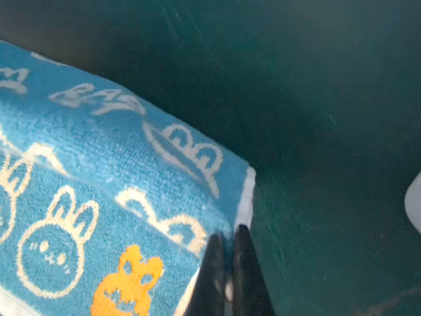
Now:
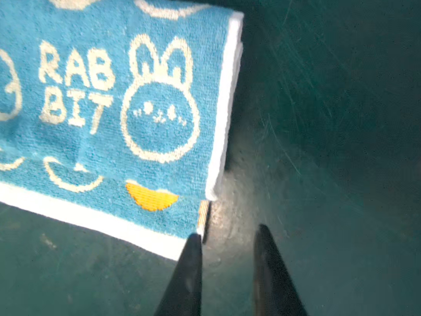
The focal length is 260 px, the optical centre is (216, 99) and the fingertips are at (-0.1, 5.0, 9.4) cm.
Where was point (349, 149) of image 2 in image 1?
[295, 296]
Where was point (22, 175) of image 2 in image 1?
out of view
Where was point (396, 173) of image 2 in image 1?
out of view
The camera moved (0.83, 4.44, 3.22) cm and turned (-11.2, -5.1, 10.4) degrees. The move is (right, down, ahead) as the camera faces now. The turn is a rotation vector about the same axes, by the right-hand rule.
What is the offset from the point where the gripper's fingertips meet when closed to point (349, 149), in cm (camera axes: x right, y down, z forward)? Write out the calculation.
In image 1: (295, 296)
Lens distortion: small, but non-square pixels can throw off triangulation
Estimated depth ~ 14.7 cm
Right of the camera = (x - centre x) * depth / focal length = (349 - 216) * 14.7 / 260 = 7.5 cm
Down from the camera = (y - centre y) * depth / focal length = (149 - 99) * 14.7 / 260 = 2.8 cm
Offset = (right, down, depth) - fingertips = (7.5, 2.8, 14.7) - (-0.1, 5.0, 9.4) = (7.6, -2.2, 5.3) cm
Would closing now pinch that exact spot? no
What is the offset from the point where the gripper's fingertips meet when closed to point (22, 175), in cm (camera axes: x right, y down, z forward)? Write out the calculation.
In image 1: out of view, so can't triangulate
Estimated depth ~ 18.2 cm
Right of the camera ~ -13.6 cm
Down from the camera ~ 5.0 cm
Offset = (right, down, depth) - fingertips = (-13.6, 5.0, 18.2) - (-0.1, 5.0, 9.4) = (-13.5, 0.0, 8.8) cm
Would closing now pinch that exact spot? no
